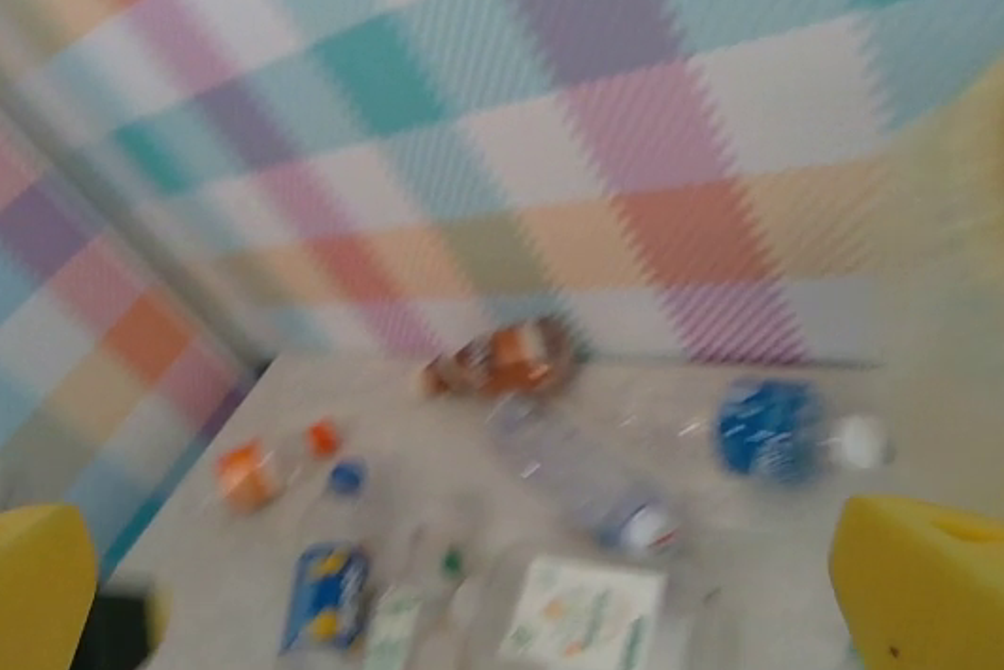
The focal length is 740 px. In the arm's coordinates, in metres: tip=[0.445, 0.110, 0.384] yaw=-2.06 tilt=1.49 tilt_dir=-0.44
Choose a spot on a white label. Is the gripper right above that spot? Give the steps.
White label: at (584, 619)
Going straight down, the gripper lands: below the picture
Gap right in the picture: about -0.087 m
Gap up in the picture: about 0.189 m
Picture right, in the arm's axes = (cos(yaw), sin(yaw)) = (cos(-2.06), sin(-2.06)) = (-0.470, -0.883)
Picture up, in the arm's axes = (-sin(yaw), cos(yaw)) = (0.883, -0.470)
Move = gap right * picture right + gap up * picture up = -0.087 * (-0.470, -0.883) + 0.189 * (0.883, -0.470) = (0.208, -0.012) m
Target = tip + move = (0.445, 0.110) + (0.208, -0.012) = (0.653, 0.098) m
Distance to move = sqrt(0.208^2 + (-0.012)^2) = 0.208 m
Lined up (within 0.02 m)? 0.208 >= 0.02, so no
